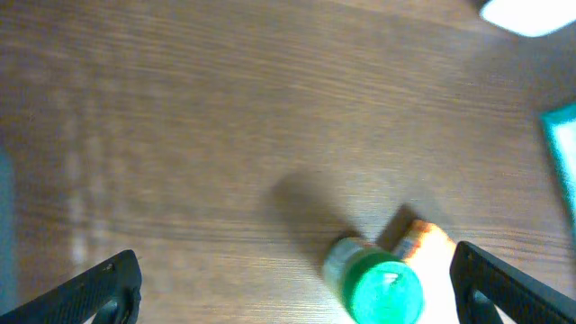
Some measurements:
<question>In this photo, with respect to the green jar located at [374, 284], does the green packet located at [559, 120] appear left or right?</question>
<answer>right</answer>
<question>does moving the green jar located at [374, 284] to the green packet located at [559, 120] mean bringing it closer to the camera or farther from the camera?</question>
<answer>farther</answer>
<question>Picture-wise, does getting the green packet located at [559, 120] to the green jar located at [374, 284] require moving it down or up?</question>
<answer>down</answer>
